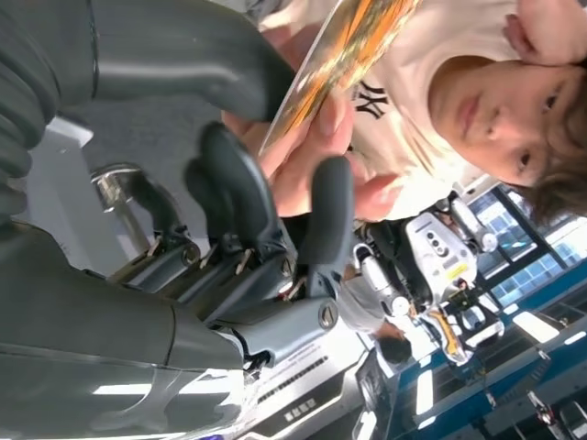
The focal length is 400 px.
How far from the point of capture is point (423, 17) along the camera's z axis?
57.0 cm

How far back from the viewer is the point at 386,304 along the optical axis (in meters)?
1.86

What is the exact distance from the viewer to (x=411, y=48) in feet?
1.91

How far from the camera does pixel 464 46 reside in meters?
0.55

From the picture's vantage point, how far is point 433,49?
1.860 feet

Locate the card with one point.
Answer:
(341,46)

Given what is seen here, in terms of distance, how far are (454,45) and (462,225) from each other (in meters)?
1.55

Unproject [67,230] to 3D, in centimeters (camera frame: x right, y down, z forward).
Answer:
(-77.0, 3.6, 134.4)

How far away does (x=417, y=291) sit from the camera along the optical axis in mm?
1846

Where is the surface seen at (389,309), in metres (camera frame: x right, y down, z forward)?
(0.452, 0.422, 1.850)

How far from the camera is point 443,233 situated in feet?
6.07

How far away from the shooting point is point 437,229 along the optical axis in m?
1.85
